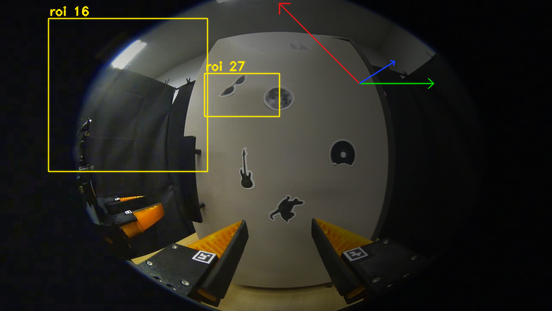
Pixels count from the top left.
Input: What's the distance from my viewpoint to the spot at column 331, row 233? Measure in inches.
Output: 4.2
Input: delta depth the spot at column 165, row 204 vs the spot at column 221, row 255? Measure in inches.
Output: 17.8
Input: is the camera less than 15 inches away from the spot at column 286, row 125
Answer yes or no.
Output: Yes.
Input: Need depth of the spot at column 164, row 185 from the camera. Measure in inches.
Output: 20.8
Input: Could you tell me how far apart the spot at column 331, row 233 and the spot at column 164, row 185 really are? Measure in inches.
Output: 30.6
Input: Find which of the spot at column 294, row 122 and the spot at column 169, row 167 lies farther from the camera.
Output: spot at column 169, row 167
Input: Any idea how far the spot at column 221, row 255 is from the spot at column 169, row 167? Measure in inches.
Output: 27.5
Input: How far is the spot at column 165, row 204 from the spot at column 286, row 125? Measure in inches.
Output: 31.0
